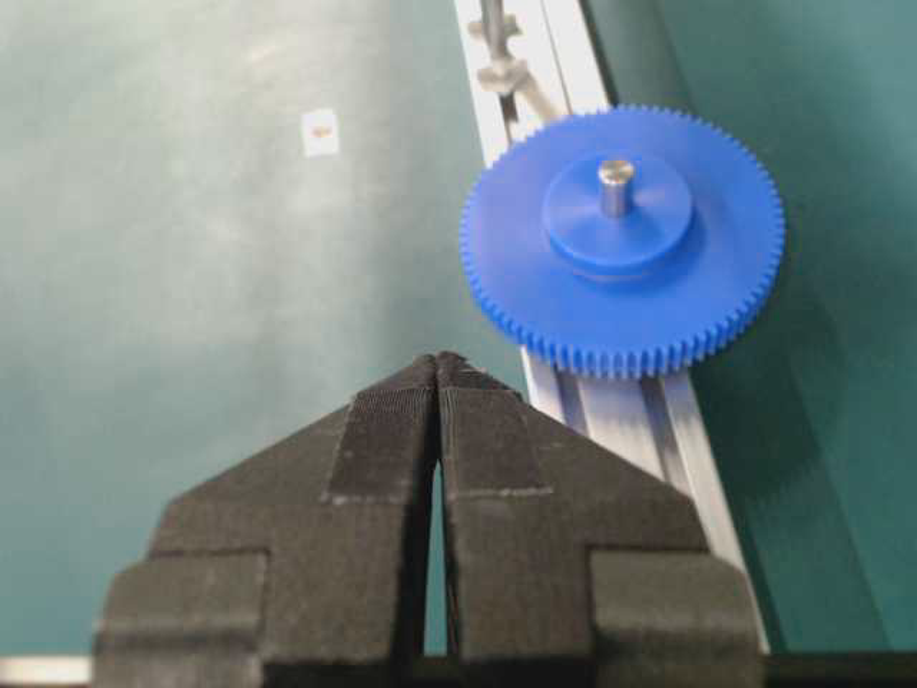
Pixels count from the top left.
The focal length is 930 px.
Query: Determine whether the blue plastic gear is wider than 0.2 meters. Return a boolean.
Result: False
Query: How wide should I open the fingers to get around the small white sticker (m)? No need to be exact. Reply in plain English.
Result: I'd put it at 0.02 meters.
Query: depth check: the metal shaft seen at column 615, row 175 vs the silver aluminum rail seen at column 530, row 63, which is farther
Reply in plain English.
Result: The silver aluminum rail lies farther out.
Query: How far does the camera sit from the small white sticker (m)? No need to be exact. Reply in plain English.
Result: Close to 0.47 meters.
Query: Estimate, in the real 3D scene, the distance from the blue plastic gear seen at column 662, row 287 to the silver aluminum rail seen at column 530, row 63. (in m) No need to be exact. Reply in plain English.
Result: Roughly 0.16 meters.
